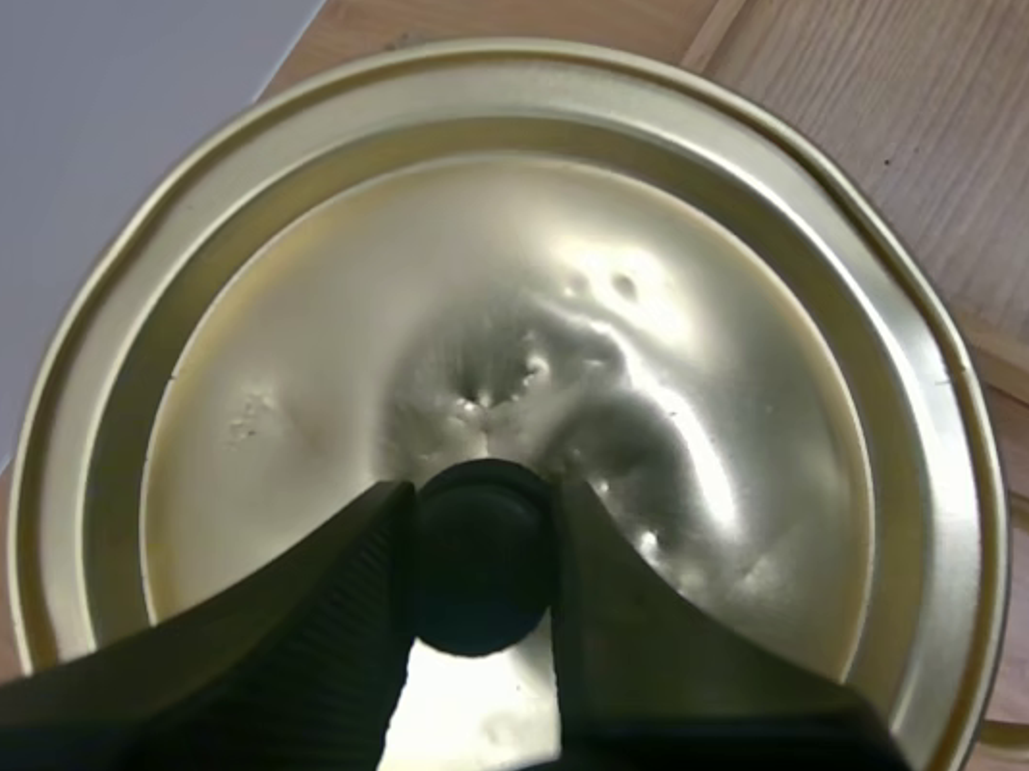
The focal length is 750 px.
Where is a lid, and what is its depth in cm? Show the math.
Position in the image: (555, 259)
Edges: (63, 324), (991, 443)
Size in the image = √((991 - 63)² + (443 - 324)²) = 936 px
Real size ≈ 16.4 cm
Depth = focal length × real size / size in the image = 750 × 16.4 / 936 = 13.1 cm
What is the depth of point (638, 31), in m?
0.29
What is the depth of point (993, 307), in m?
0.24
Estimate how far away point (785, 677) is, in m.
0.06
